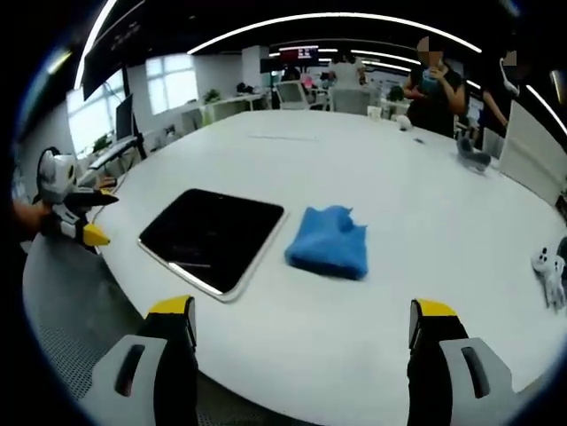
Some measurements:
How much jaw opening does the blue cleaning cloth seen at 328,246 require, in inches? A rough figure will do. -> About 3 inches across.
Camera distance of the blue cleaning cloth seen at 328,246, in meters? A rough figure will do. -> Close to 0.20 meters.
